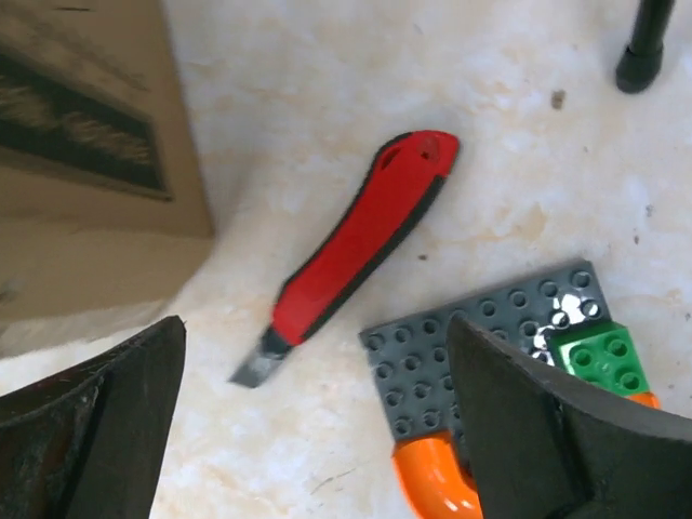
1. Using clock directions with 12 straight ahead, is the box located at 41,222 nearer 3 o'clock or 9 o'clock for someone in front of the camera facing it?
3 o'clock
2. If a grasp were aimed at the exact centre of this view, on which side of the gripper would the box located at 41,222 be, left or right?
left
